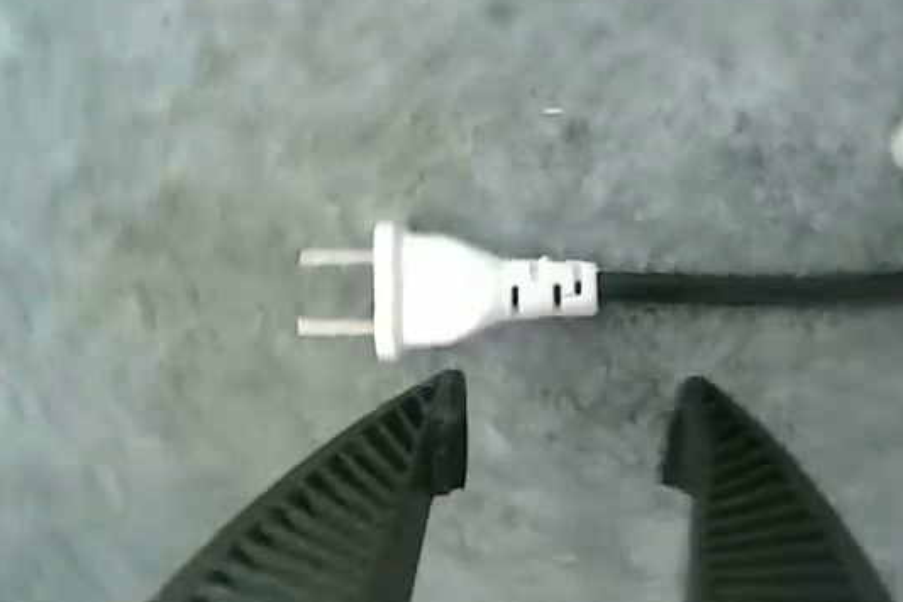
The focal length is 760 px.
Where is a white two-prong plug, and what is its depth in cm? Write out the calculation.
Position in the image: (441, 287)
Endpoints: (448, 236), (448, 345)
Size in pixels = 345 - 236 = 109 px
Actual size ≈ 1.9 cm
Distance = focal length × actual size / size in pixels = 760 × 1.9 / 109 = 13.2 cm
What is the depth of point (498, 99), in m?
0.141
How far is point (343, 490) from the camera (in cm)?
9.7
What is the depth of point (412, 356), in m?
0.146
